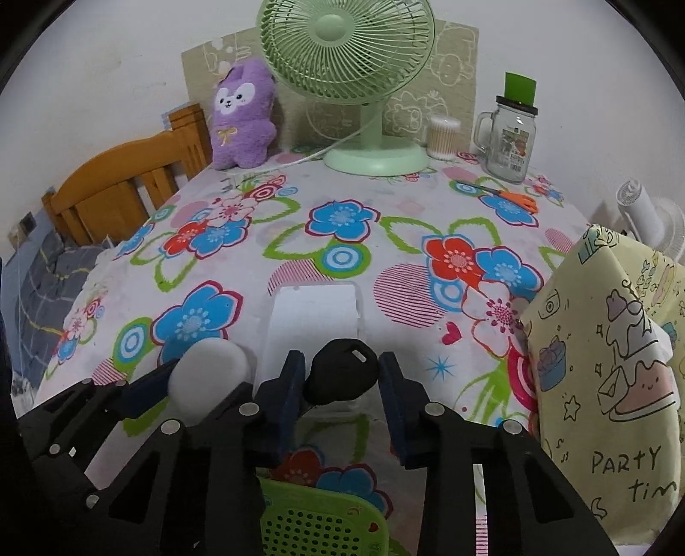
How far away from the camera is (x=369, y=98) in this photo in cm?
25.8

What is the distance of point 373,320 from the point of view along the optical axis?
0.180 metres

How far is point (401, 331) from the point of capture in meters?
0.173

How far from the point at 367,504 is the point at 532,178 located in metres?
0.539

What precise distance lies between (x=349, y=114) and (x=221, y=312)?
0.447 metres

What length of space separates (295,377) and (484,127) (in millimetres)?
540

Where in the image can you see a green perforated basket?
(321,522)

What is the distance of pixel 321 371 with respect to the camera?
0.116 meters

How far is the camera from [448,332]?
16.9cm

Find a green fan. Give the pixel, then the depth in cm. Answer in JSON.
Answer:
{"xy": [373, 158], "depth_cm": 34.0}

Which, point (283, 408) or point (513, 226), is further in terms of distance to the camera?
point (513, 226)

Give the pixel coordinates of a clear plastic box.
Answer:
(315,317)

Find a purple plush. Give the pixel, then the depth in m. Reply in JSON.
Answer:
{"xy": [242, 124], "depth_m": 0.360}

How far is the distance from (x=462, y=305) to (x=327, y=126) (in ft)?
1.474

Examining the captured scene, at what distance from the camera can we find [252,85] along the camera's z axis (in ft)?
1.090

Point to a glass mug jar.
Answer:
(512,141)

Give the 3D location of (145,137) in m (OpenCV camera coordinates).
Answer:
(-0.495, -0.397, 0.443)

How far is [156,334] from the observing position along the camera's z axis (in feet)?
0.593

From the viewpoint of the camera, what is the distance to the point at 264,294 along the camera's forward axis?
203 millimetres

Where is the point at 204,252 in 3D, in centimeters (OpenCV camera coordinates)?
(-14.3, -4.2, 24.9)

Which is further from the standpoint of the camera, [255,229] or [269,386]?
[255,229]

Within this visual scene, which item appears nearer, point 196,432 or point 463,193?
point 196,432
